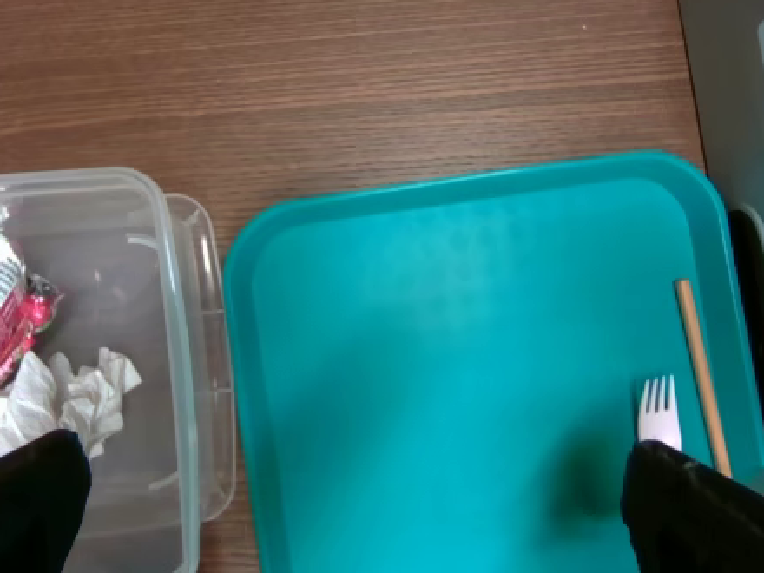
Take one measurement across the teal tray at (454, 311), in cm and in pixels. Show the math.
Real size ≈ 30.3 cm
Edge pixels: (241, 416), (746, 345)
Apparent size = √((746 − 241)² + (416 − 345)²) = 510 px
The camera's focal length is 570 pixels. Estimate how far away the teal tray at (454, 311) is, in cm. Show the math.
Distance = focal length × real size ÷ apparent size = 570 × 30.3 ÷ 510 = 33.9 cm
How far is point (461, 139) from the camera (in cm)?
35.1
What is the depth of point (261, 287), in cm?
33.8
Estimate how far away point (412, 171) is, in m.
0.349
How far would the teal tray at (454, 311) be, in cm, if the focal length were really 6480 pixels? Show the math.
Distance = focal length × real size ÷ apparent size = 6480 × 30.3 ÷ 510 = 385.0 cm
